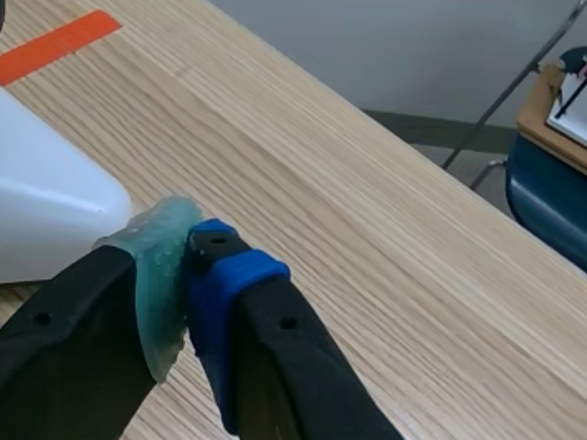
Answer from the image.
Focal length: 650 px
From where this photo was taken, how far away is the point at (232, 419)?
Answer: 10.8 cm
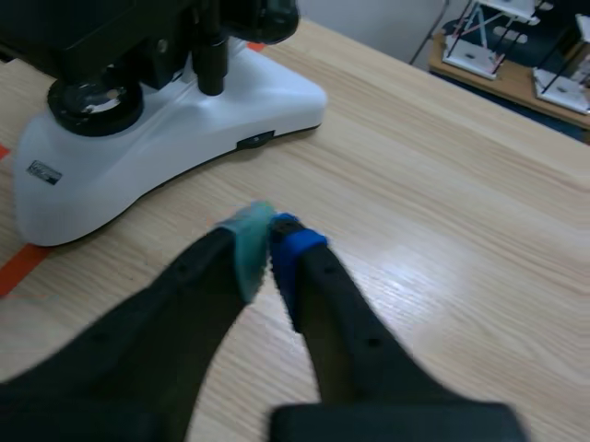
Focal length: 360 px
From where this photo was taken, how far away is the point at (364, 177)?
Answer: 38.0 cm
